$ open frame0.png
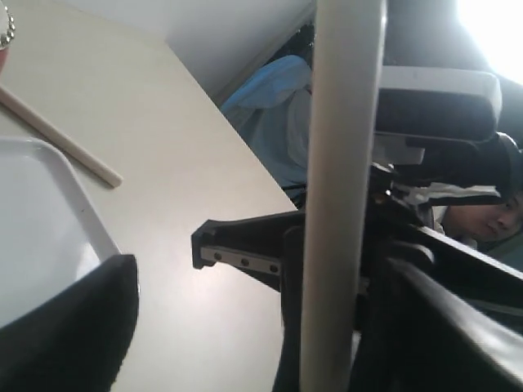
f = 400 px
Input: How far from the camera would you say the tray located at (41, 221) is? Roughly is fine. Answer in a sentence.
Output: The distance between the camera and the tray located at (41, 221) comes out to 14 inches.
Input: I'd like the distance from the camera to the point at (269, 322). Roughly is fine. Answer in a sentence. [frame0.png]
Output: The distance between the lens and the point at (269, 322) is 20 inches.
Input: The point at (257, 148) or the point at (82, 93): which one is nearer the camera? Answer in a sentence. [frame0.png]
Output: Depth-wise, of the point at (257, 148) and the point at (82, 93), the nearer is the point at (82, 93).
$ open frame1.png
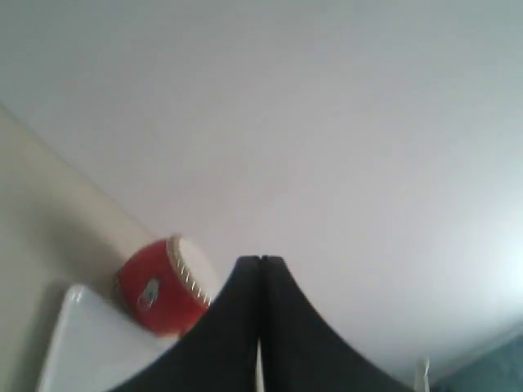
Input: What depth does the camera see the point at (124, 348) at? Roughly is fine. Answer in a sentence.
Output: The estimated depth of the point at (124, 348) from the camera is 19 inches.
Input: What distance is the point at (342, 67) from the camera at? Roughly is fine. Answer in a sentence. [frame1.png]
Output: Looking through the camera, the point at (342, 67) is about 26 inches away.
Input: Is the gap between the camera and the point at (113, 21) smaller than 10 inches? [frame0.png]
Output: No.
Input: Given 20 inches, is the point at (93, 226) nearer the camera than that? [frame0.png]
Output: Yes.
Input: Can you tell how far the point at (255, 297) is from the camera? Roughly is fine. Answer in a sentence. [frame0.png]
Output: The point at (255, 297) has a depth from the camera of 21 inches.
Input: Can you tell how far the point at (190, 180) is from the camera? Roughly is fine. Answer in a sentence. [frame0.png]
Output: The point at (190, 180) sits 24 inches from the camera.
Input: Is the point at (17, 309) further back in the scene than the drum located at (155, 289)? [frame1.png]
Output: No.
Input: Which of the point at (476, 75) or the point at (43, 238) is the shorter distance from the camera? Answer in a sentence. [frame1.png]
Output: The nearer to the camera, of the point at (476, 75) and the point at (43, 238), is the point at (43, 238).
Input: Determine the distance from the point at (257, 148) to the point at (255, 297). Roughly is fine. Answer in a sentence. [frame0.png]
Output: From the point at (257, 148) to the point at (255, 297) it is 59 inches.
